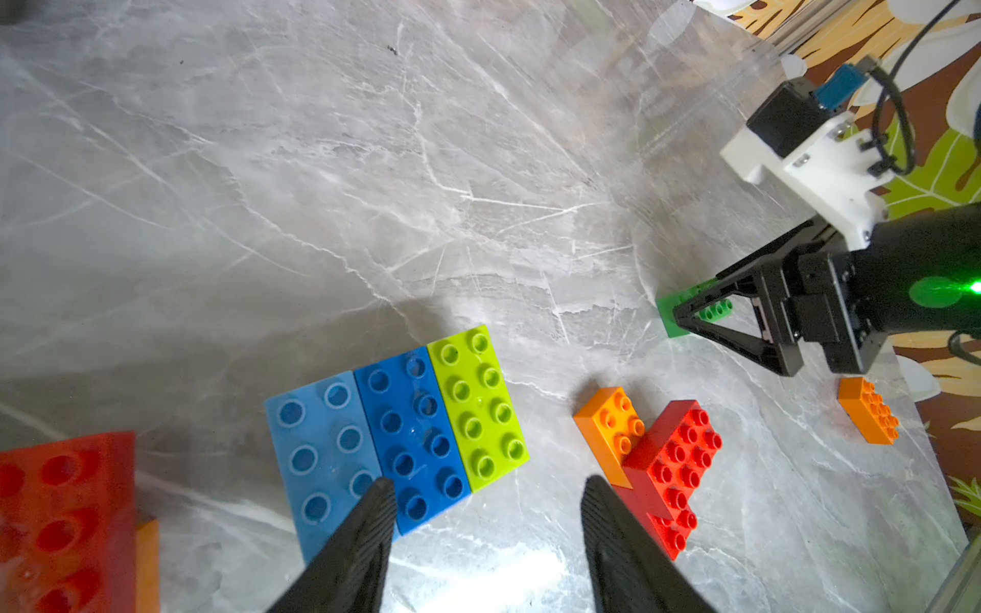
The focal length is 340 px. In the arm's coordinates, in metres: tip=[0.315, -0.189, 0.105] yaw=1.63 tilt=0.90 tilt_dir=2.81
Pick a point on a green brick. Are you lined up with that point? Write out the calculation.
Green brick: at (488, 435)
Spot straight below the gripper: (432, 475)
Offset right in the picture ≈ 0.025 m
Offset up in the picture ≈ 0.015 m
Picture right, in the arm's axes = (cos(yaw), sin(yaw)) = (cos(1.63), sin(1.63)) = (-0.059, 0.998)
Picture up, in the arm's axes = (-sin(yaw), cos(yaw)) = (-0.998, -0.059)
Move = offset right * picture right + offset up * picture up = 0.025 * (-0.059, 0.998) + 0.015 * (-0.998, -0.059) = (-0.016, 0.024) m
Target = tip + move = (0.315, -0.189) + (-0.016, 0.024) = (0.299, -0.165) m
Length of the move = sqrt((-0.016)^2 + 0.024^2) = 0.029 m
Lined up (within 0.02 m)? 0.029 >= 0.02, so no
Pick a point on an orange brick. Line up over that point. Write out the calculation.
Orange brick: at (611, 426)
Spot straight below the gripper: (432, 475)
Offset right in the picture ≈ 0.118 m
Offset up in the picture ≈ 0.019 m
Picture right, in the arm's axes = (cos(yaw), sin(yaw)) = (cos(1.63), sin(1.63)) = (-0.059, 0.998)
Picture up, in the arm's axes = (-sin(yaw), cos(yaw)) = (-0.998, -0.059)
Move = offset right * picture right + offset up * picture up = 0.118 * (-0.059, 0.998) + 0.019 * (-0.998, -0.059) = (-0.026, 0.117) m
Target = tip + move = (0.315, -0.189) + (-0.026, 0.117) = (0.289, -0.072) m
Length of the move = sqrt((-0.026)^2 + 0.117^2) = 0.120 m
Lined up to begin with (within 0.02 m)? 0.120 >= 0.02, so no
